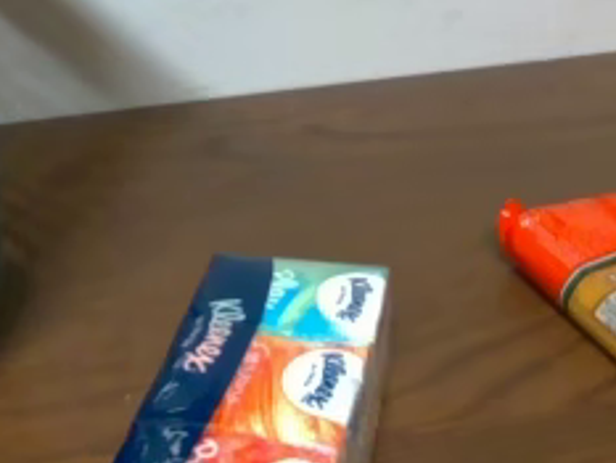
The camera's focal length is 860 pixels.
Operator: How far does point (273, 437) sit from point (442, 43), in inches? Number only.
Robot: 18.2
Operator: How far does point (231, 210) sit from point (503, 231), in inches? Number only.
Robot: 5.9
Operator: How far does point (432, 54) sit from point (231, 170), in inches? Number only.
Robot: 8.5
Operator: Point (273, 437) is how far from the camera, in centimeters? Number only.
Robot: 26.4
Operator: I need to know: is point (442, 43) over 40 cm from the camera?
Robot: yes
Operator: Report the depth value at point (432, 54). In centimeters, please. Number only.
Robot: 66.5
